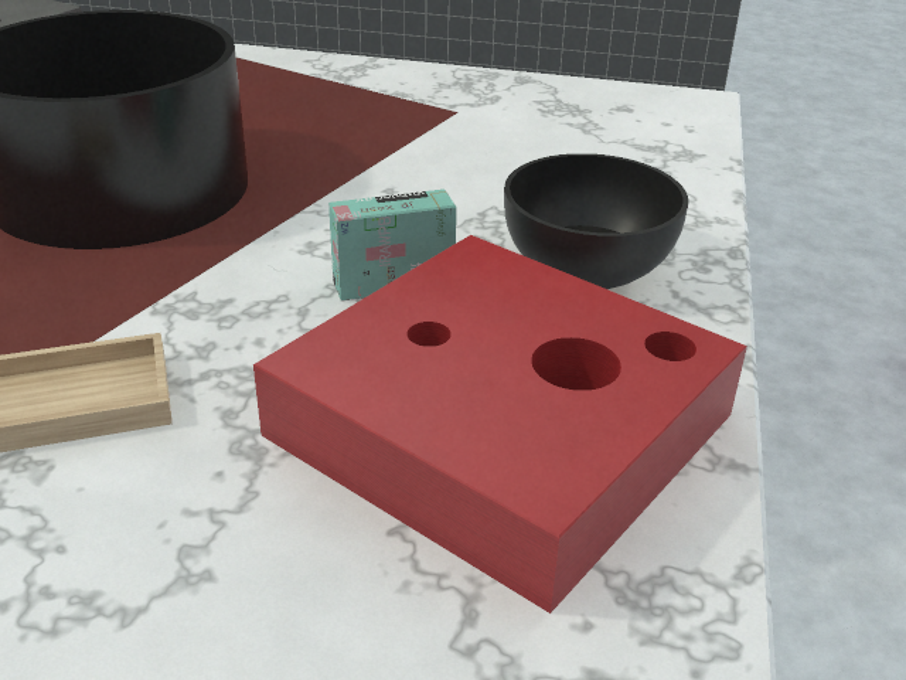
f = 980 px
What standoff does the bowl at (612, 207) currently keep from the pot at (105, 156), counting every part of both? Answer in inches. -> 6 in
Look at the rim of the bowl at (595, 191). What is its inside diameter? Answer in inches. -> 3 in
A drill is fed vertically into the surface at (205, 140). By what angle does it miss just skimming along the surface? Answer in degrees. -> 0 deg
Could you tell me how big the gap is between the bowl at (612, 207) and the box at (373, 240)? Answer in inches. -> 1 in
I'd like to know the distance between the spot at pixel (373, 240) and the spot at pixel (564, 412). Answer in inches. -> 5 in
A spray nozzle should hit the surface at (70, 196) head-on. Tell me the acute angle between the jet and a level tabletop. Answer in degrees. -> 0 deg
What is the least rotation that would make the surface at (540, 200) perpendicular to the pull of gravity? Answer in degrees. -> 68 deg
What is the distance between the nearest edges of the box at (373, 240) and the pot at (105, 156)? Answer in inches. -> 3 in
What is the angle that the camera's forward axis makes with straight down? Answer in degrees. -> 55 deg
